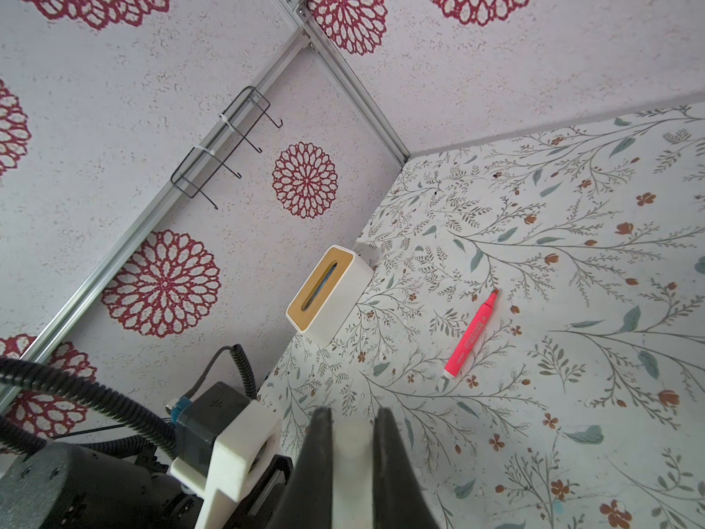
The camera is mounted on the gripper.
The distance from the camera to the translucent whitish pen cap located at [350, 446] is 8 cm.
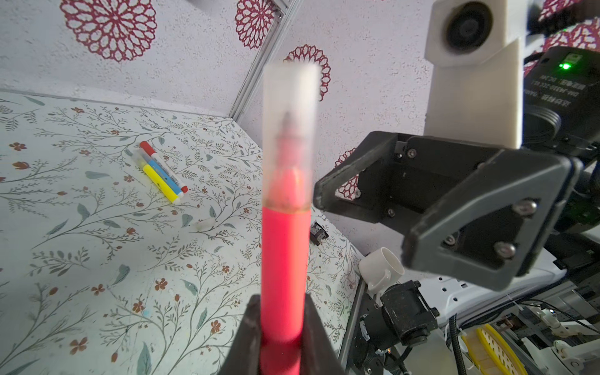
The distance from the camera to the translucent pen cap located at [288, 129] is 6 cm.
